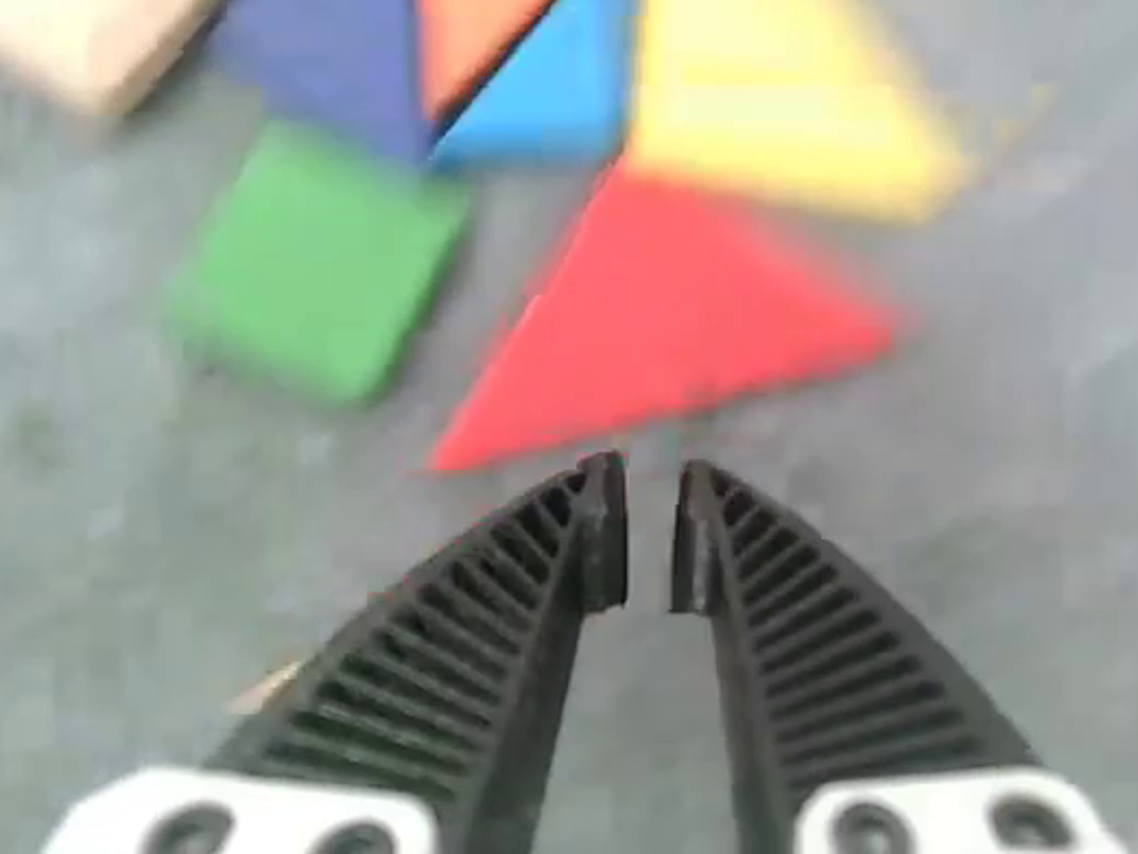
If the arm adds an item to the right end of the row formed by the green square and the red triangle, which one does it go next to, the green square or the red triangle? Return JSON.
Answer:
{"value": "the red triangle"}
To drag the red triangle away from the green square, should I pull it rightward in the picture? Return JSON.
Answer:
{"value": "yes"}
